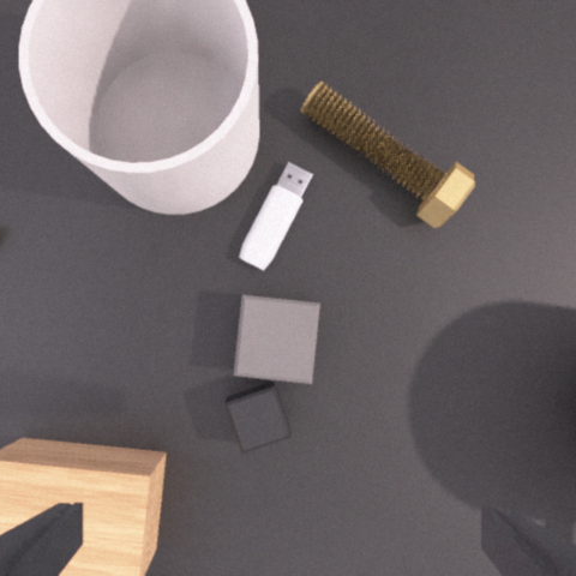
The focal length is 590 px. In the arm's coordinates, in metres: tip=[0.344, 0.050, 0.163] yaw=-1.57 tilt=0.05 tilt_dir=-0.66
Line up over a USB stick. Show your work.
USB stick: at (275, 217)
Spot straight below the gripper: (272, 439)
Offset right in the image: about 0.001 m
Offset up in the image: about 0.093 m
Image right, in the arm's axes = (cos(yaw), sin(yaw)) = (cos(-1.57), sin(-1.57)) = (0.001, -1.000)
Image up, in the arm's axes = (-sin(yaw), cos(yaw)) = (1.000, 0.001)
Move = offset right * image right + offset up * image up = 0.001 * (0.001, -1.000) + 0.093 * (1.000, 0.001) = (0.093, -0.001) m
Goal = tip + move = (0.344, 0.050) + (0.093, -0.001) = (0.437, 0.049) m
Distance to move = sqrt(0.093^2 + (-0.001)^2) = 0.093 m
Lined up before moving (within 0.02 m)? 0.093 >= 0.02, so no
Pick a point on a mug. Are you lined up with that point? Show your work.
Mug: at (148, 94)
Spot straight below the gripper: (272, 439)
Offset right in the image: about -0.056 m
Offset up in the image: about 0.149 m
Image right, in the arm's axes = (cos(yaw), sin(yaw)) = (cos(-1.57), sin(-1.57)) = (0.001, -1.000)
Image up, in the arm's axes = (-sin(yaw), cos(yaw)) = (1.000, 0.001)
Move = offset right * image right + offset up * image up = -0.056 * (0.001, -1.000) + 0.149 * (1.000, 0.001) = (0.149, 0.056) m
Goal = tip + move = (0.344, 0.050) + (0.149, 0.056) = (0.493, 0.106) m
Distance to move = sqrt(0.149^2 + 0.056^2) = 0.159 m
Lined up (within 0.02 m)? 0.159 >= 0.02, so no
